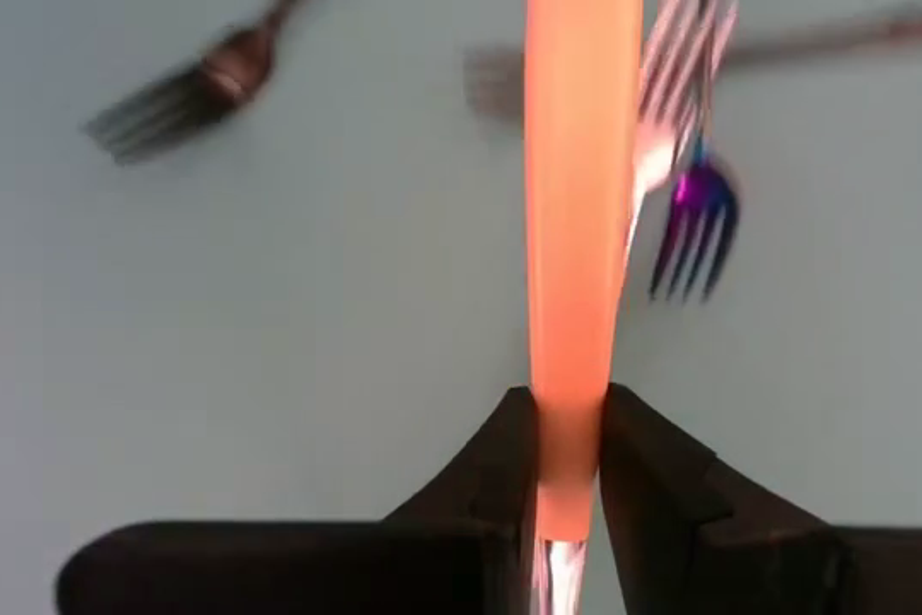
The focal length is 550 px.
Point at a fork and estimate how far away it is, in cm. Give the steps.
Position in the image: (178, 108)
Edge pixels: (192, 63), (226, 116)
Size in the image = √((226 - 192)² + (116 - 63)²) = 63 px
Physical size ≈ 2.3 cm
Distance from the camera = focal length · physical size / size in the image = 550 · 2.3 / 63 = 20.1 cm
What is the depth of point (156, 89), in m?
0.202
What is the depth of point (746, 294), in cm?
19.1
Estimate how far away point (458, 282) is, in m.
0.194
